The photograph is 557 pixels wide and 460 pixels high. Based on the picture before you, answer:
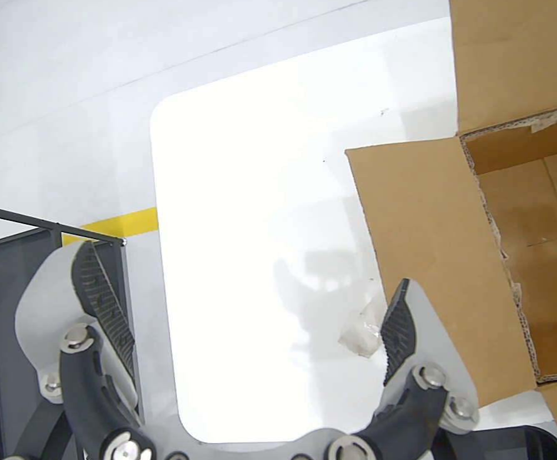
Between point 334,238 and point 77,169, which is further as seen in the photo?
point 77,169

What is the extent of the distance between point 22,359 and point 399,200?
3.752 ft

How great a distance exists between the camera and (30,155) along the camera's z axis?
1319 mm

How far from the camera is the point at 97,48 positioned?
1383 mm

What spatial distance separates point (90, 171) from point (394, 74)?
4.138 feet

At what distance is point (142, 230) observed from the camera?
117.3 centimetres

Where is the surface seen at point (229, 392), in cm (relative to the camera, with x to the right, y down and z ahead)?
(-7.2, 24.7, 42.9)

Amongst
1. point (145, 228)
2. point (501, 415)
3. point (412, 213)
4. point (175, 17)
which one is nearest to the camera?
point (412, 213)

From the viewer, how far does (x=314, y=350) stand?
0.430 meters

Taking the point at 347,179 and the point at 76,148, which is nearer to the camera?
the point at 347,179

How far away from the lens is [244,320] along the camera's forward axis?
0.449 meters

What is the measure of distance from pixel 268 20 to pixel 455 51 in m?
1.260

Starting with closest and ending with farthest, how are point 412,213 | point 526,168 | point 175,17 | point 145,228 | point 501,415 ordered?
point 412,213
point 501,415
point 526,168
point 145,228
point 175,17

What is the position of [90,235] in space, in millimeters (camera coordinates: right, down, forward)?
(-683, 13, 1007)

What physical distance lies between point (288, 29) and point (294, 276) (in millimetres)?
1202

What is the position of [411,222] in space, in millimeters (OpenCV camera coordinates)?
(109, -6, 264)

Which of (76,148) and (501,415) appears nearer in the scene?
(501,415)

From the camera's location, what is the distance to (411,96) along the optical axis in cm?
48.8

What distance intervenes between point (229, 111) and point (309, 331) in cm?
38.2

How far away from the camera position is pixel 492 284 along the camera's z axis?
0.884 feet

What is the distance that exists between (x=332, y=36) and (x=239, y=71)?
38.5 centimetres

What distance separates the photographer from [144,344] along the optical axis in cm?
107.0

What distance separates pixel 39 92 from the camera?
1.384 meters
